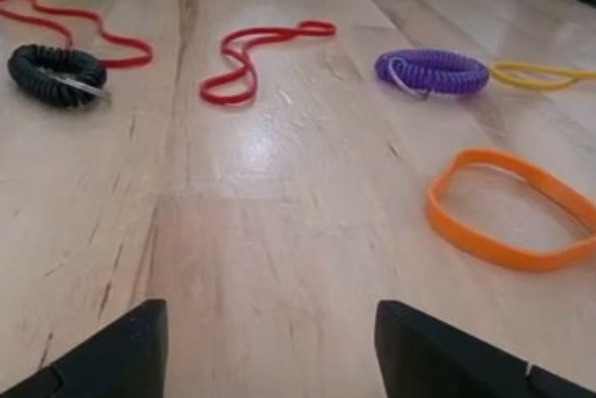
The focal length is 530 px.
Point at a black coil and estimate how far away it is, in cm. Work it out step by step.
Pixel: (38, 61)
Edge pixels: (9, 71), (103, 83)
Apparent size = √((103 - 9)² + (83 - 71)²) = 95 px
Physical size ≈ 4.1 cm
Distance from the camera = focal length × physical size / apparent size = 530 × 4.1 / 95 = 22.9 cm
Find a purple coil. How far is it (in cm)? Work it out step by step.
Pixel: (428, 72)
Edge pixels: (377, 72), (488, 72)
Apparent size = 488 - 377 = 111 px
Physical size ≈ 5.4 cm
Distance from the camera = focal length × physical size / apparent size = 530 × 5.4 / 111 = 25.8 cm
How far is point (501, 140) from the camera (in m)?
0.219
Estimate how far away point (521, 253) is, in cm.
15.0
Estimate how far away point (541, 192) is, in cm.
18.7
